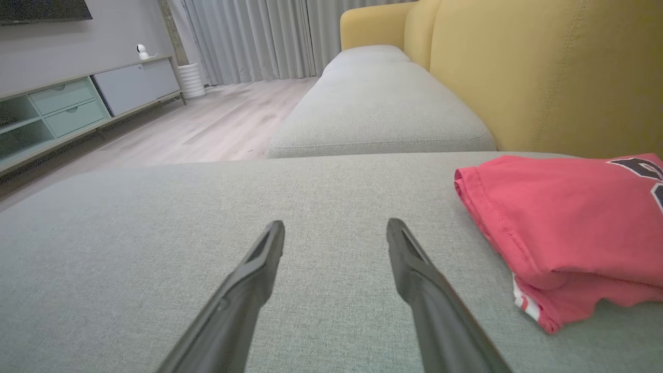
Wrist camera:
Q: Quick one: depth of the spot at pixel 509,216 (cm)?
A: ~21.2 cm
Q: Determine whether the garment near 564,222 is positioned at a distance of less than 10 cm from the camera.
A: No
Q: Less than 8.5 cm between the lens and the spot at pixel 273,308?
A: No
Q: Let me know the depth of the spot at pixel 107,312. Give it in cm.
A: ~21.7 cm
Q: depth of the spot at pixel 355,161
Give it in cm.
A: ~41.2 cm
Q: the spot at pixel 198,41 or the spot at pixel 205,117 nearer to camera
A: The spot at pixel 205,117
Q: Find the depth of the spot at pixel 490,195. Give it in cm.
A: ~23.7 cm
